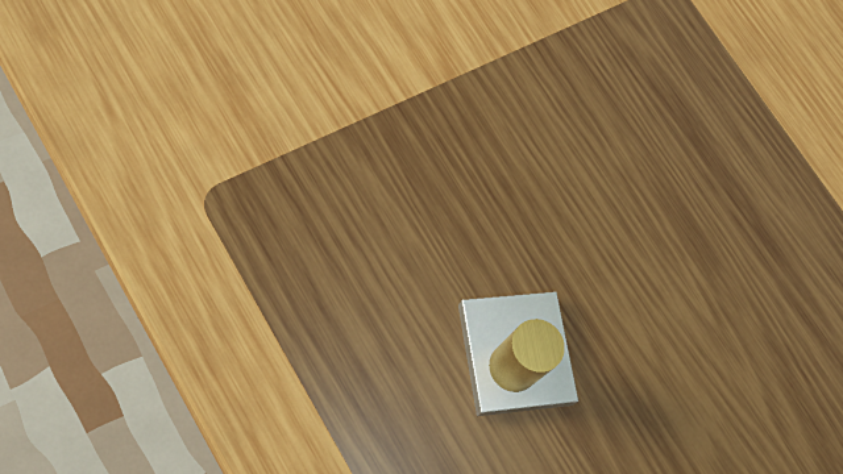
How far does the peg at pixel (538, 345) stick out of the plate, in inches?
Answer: 1.9 inches
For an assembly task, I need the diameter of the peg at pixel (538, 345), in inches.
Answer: 1.2 inches
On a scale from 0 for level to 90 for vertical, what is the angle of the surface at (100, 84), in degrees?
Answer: 0 degrees
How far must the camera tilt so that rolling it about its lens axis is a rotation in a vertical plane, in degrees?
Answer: 66 degrees
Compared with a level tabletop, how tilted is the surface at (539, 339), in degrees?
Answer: 0 degrees
